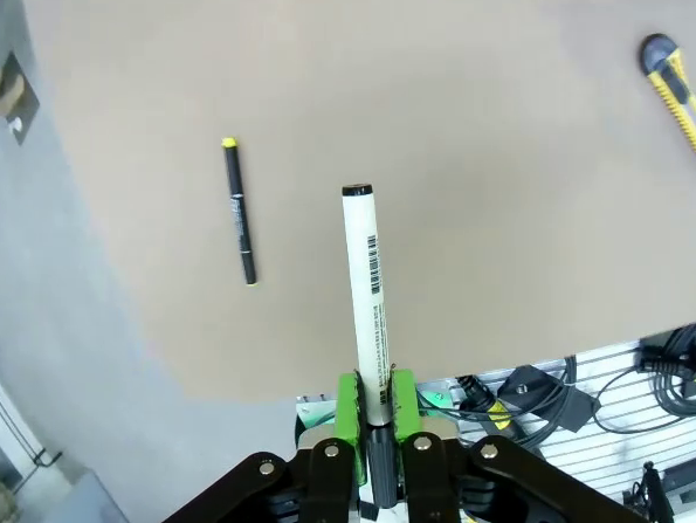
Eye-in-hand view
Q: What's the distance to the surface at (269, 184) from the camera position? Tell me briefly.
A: Relative to the camera, the surface at (269, 184) sits at a depth of 13.7in.
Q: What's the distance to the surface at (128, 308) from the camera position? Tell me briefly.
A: Relative to the camera, the surface at (128, 308) sits at a depth of 66.4in.
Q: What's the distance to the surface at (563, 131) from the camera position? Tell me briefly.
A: Relative to the camera, the surface at (563, 131) sits at a depth of 10.7in.
